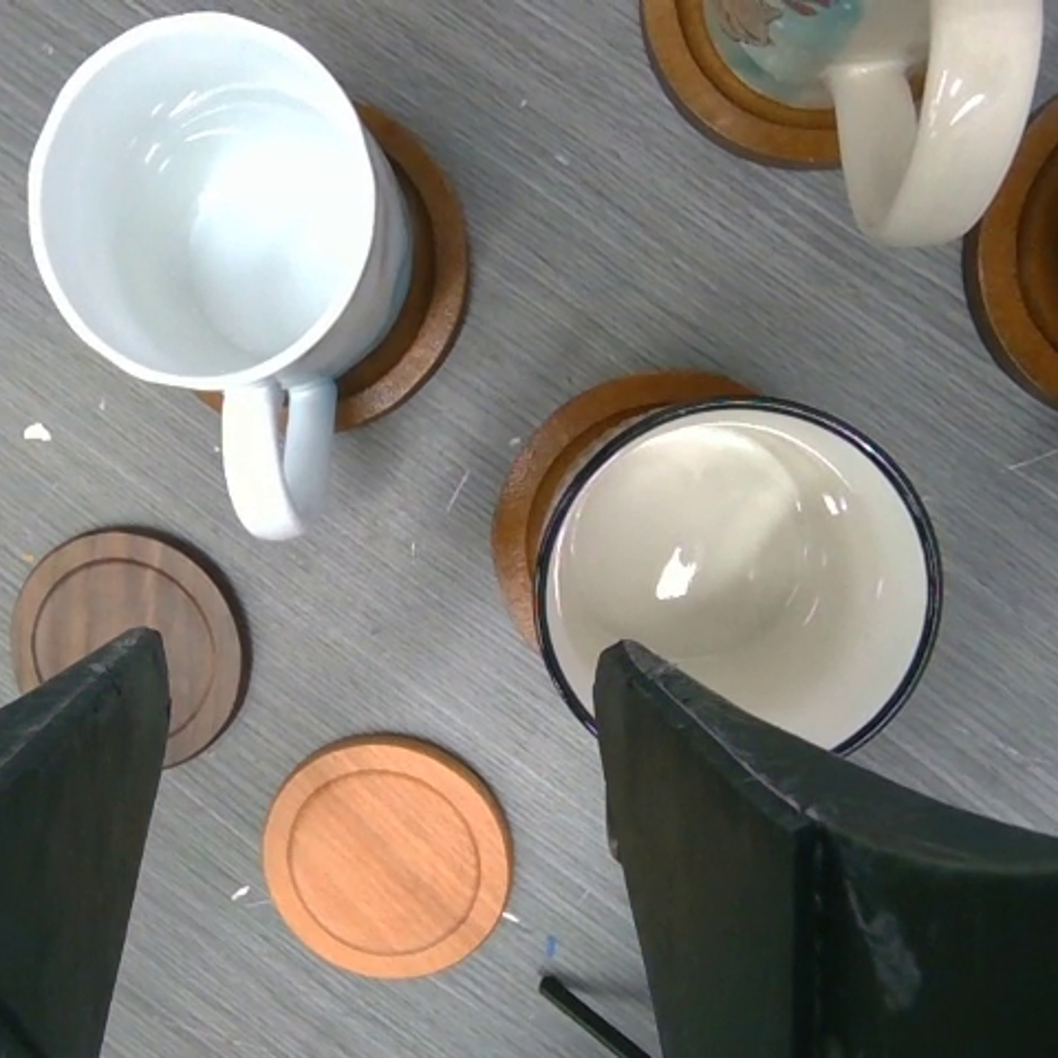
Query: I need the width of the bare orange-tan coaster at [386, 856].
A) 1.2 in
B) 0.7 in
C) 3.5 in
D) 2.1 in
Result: C
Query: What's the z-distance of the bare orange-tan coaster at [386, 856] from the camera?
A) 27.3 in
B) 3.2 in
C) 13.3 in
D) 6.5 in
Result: C
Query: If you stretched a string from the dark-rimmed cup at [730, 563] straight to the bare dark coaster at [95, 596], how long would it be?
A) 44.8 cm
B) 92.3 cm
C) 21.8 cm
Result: C
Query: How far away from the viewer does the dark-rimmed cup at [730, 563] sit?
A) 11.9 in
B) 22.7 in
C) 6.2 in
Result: A
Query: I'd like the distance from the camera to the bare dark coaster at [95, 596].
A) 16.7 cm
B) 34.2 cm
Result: B
